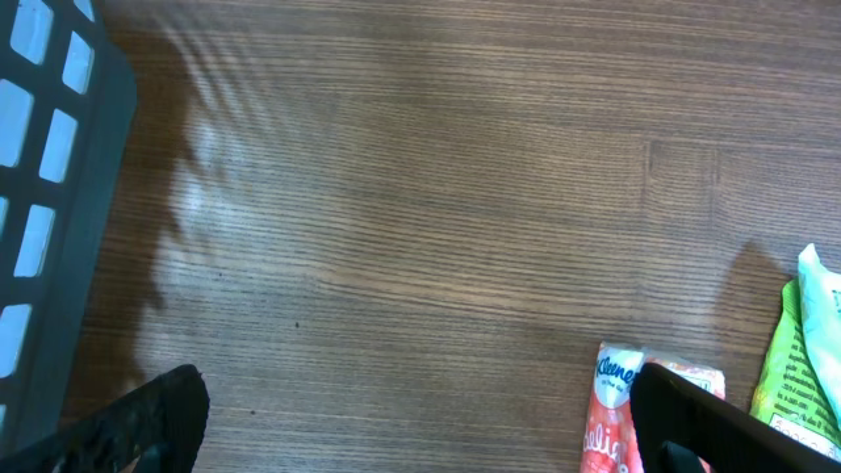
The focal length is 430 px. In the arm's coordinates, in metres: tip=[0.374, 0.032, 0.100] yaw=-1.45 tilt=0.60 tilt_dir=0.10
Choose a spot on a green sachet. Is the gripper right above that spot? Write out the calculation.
Green sachet: at (790, 406)
Spot straight below the gripper: (416, 340)
Offset right in the image: about 0.169 m
Offset up in the image: about -0.028 m
Image right, in the arm's axes = (cos(yaw), sin(yaw)) = (cos(-1.45), sin(-1.45)) = (0.121, -0.993)
Image up, in the arm's axes = (-sin(yaw), cos(yaw)) = (0.993, 0.121)
Move = offset right * image right + offset up * image up = 0.169 * (0.121, -0.993) + (-0.028) * (0.993, 0.121) = (-0.007, -0.171) m
Target = tip + move = (0.374, 0.032) + (-0.007, -0.171) = (0.367, -0.139) m
Distance to move = sqrt((-0.007)^2 + (-0.171)^2) = 0.171 m
Lined up (within 0.02 m)? 0.171 >= 0.02, so no
